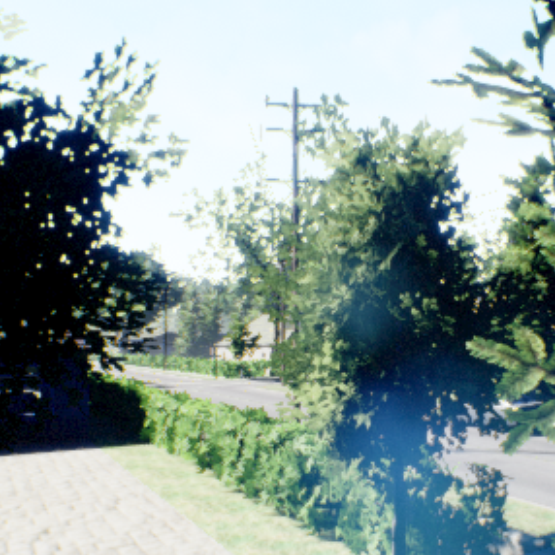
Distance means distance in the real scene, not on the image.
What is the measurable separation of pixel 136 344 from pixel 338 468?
10.5 ft

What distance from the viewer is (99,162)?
6079 millimetres

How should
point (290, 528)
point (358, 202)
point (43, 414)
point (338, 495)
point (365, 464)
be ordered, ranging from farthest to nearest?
point (290, 528) → point (338, 495) → point (365, 464) → point (358, 202) → point (43, 414)

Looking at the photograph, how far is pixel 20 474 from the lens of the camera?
17.6m

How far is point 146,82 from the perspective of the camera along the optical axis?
600 cm

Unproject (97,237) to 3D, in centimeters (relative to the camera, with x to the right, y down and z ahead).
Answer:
(-175, -35, 673)

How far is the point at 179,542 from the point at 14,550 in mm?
2739

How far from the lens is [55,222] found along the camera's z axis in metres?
5.76

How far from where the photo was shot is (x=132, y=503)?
45.6 feet

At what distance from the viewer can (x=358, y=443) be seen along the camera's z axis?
24.7 feet

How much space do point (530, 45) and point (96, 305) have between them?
4.18 meters

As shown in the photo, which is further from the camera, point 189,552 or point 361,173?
point 189,552

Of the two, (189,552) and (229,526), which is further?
(229,526)

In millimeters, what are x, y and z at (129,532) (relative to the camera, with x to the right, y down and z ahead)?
(-2762, 4834, 11678)

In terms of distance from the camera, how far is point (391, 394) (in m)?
7.13

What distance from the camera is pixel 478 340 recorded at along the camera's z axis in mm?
3401

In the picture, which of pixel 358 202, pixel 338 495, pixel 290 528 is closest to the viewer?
pixel 358 202

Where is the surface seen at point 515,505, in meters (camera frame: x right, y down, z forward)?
(5.04, 4.83, 12.10)

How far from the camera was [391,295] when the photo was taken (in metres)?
7.28

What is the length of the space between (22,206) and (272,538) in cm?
766

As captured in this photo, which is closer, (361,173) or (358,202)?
(358,202)

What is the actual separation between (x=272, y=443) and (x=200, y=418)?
4.54 m

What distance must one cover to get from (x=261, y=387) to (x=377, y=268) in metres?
44.0
